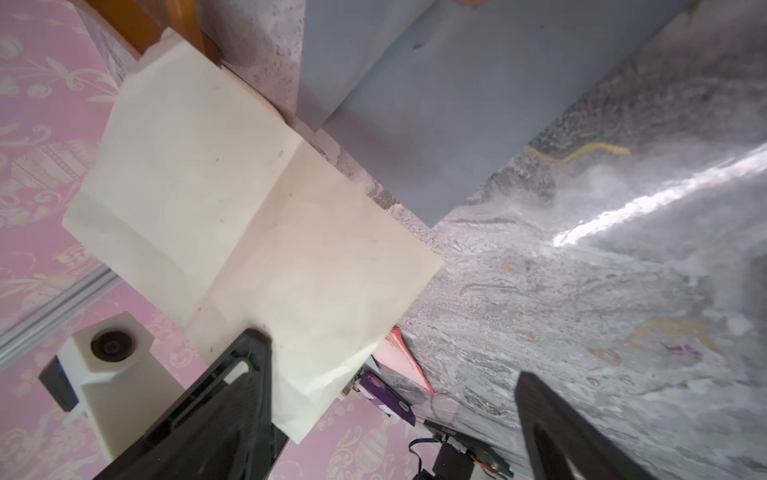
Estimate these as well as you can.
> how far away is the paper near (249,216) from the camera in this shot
148 mm
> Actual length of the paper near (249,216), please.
187 mm
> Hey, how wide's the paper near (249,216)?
130 mm
